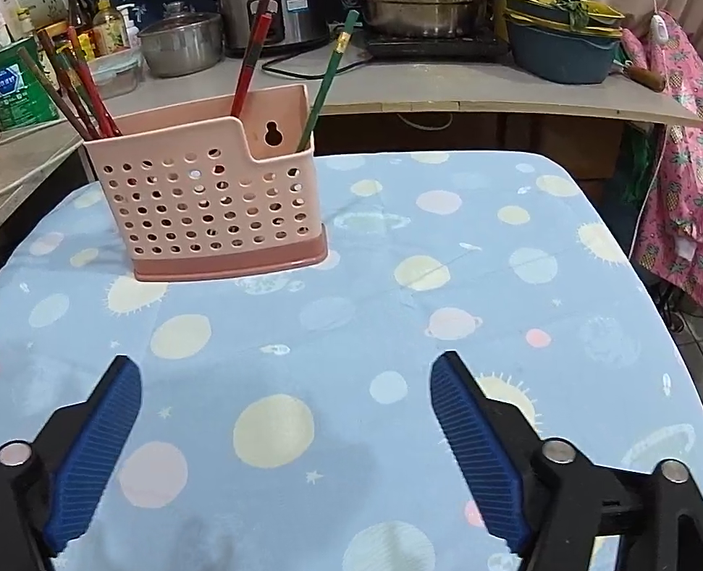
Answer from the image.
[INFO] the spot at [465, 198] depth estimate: 45.9 cm
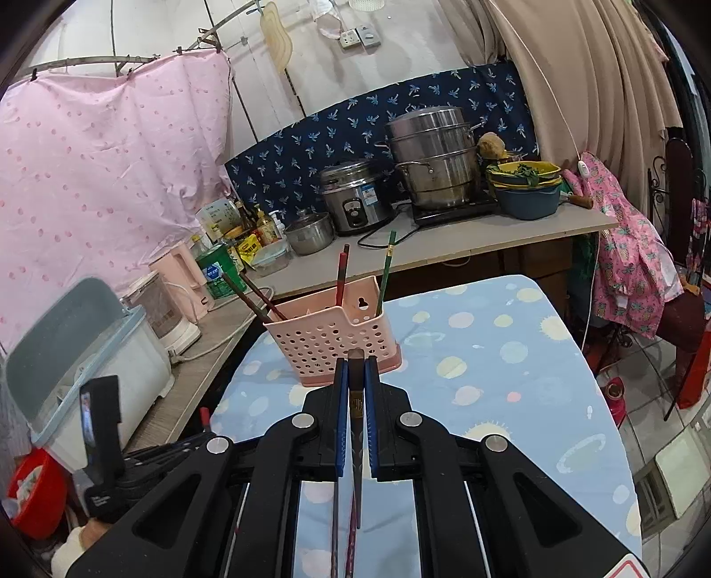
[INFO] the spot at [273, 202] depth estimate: 128.2 cm
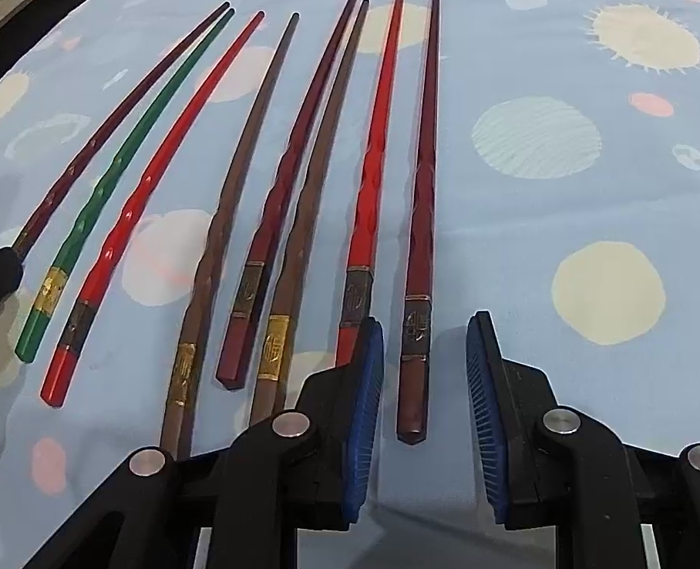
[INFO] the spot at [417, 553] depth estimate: 10.1 cm
